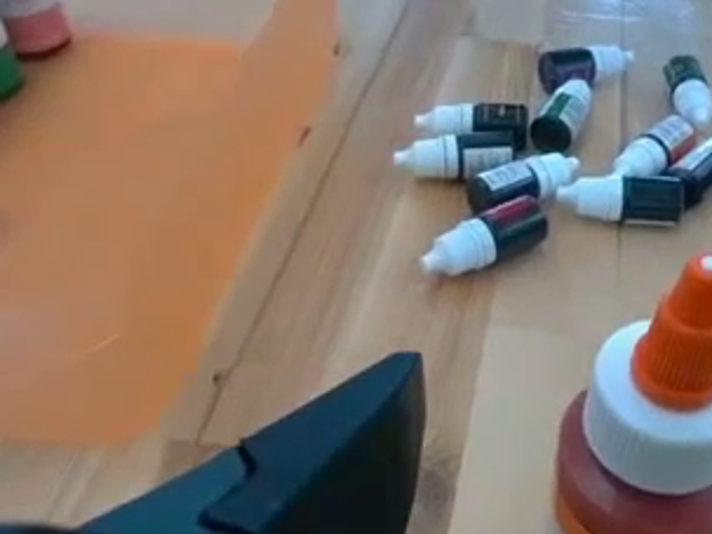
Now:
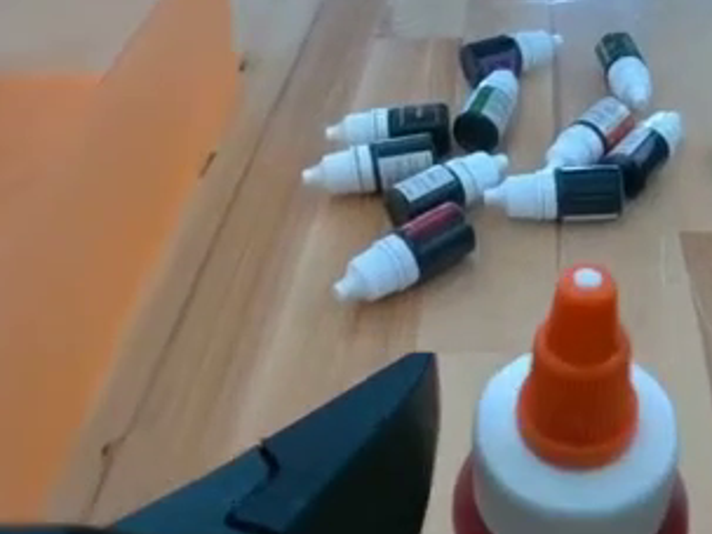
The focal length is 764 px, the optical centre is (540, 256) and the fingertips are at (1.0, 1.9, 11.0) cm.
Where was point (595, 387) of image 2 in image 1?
[703, 346]
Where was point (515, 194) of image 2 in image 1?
[586, 194]
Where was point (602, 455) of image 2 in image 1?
[696, 401]
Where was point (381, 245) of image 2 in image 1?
[466, 227]
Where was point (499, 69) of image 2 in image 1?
[575, 78]
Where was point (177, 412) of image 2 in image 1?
[278, 353]
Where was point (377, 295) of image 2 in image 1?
[457, 270]
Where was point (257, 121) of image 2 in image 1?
[349, 102]
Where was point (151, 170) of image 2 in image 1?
[265, 139]
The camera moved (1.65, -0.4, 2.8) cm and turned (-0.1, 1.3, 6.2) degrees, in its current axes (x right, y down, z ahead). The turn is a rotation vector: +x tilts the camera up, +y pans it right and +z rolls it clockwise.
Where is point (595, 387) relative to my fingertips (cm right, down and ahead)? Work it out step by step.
Match in image 1: (703, 346)
Lens distortion: small
With the camera's turn undone = (703, 346) rotated by (0.1, -1.3, -6.2) degrees = (694, 327)
Disparity in x = 694 - 595 = 99 px
Pixels from centre = 694 - 540 = 154 px
Depth = (focal length · move right - pixels from centre · move ahead) / disparity = (764 · 1.65 - 154 · 2.8) / 99 = (1260.6 - 431.2) / 99 = 829.4 / 99 = 8.4 cm
Right of the camera = (x - centre x) · depth / focal length = (595 - 540) · 8.4 / 764 = 0.6 cm
Down from the camera = (y - centre y) · depth / focal length = (387 - 256) · 8.4 / 764 = 1.4 cm
Offset = (right, down, depth) - fingertips = (0.6, 1.4, 8.4) - (1.0, 1.9, 11.0) = (-0.4, -0.5, -2.6) cm
Between the fingers? maybe
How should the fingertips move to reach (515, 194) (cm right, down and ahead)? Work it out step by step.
Match in image 1: (586, 194)
Lens distortion: small
With the camera's turn undone = (586, 194) rotated by (0.1, -1.3, -6.2) degrees = (562, 189)
Disparity in x = 562 - 515 = 47 px
Pixels from centre = 562 - 540 = 22 px
Depth = (focal length · move right - pixels from centre · move ahead) / disparity = (764 · 1.65 - 22 · 2.8) / 47 = (1260.6 - 61.6) / 47 = 1199 / 47 = 25.5 cm
Right of the camera = (x - centre x) · depth / focal length = (515 - 540) · 25.5 / 764 = -0.8 cm
Down from the camera = (y - centre y) · depth / focal length = (194 - 256) · 25.5 / 764 = -2.1 cm
Offset = (right, down, depth) - fingertips = (-0.8, -2.1, 25.5) - (1.0, 1.9, 11.0) = (-1.8, -4.0, 14.5) cm
Between the fingers? no
